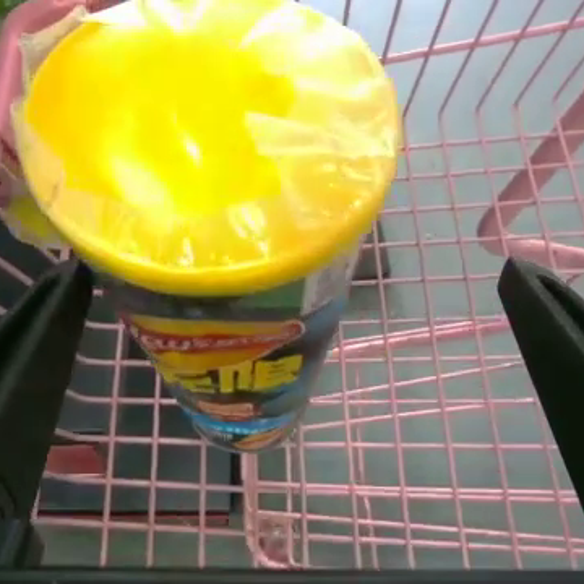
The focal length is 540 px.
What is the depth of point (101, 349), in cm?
45.1
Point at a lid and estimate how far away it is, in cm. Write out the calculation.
Pixel: (206, 115)
Opposite edges: (18, 147), (396, 147)
Size in the image = 396 - 18 = 378 px
True size ≈ 6.8 cm
Distance from the camera = focal length × true size / size in the image = 540 × 6.8 / 378 = 9.7 cm
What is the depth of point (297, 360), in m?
0.143
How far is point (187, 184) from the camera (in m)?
0.089
